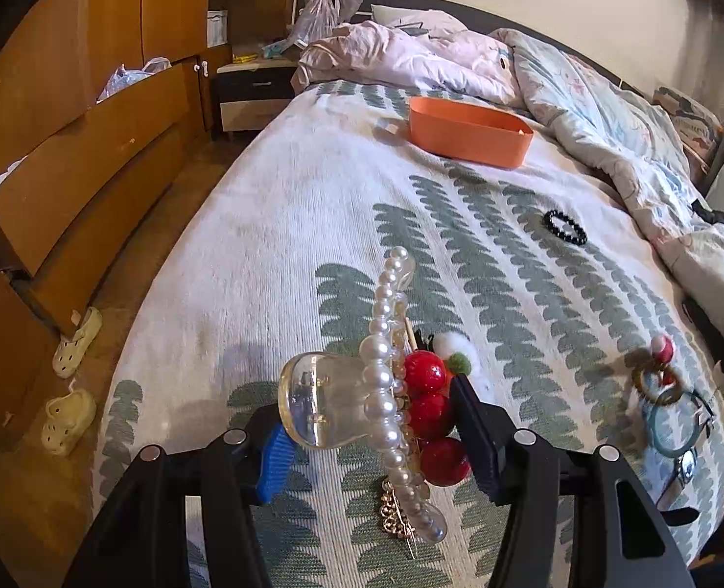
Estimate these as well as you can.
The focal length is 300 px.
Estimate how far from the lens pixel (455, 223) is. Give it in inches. 12.2
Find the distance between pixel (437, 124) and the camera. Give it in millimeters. 375
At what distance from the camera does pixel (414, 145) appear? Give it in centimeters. 42.0
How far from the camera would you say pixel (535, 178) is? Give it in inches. 16.0
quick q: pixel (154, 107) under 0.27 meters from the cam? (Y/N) N
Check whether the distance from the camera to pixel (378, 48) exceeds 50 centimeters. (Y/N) Y
